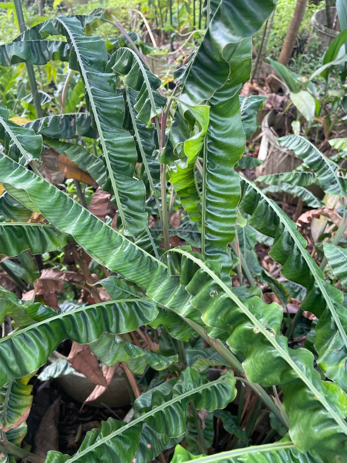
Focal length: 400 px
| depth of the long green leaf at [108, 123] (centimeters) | 71 |
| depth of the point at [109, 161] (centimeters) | 69 |
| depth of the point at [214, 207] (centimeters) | 59 |
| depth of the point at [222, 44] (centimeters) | 44 |
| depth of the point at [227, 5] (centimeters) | 44 |
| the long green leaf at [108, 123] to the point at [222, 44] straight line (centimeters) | 32 |
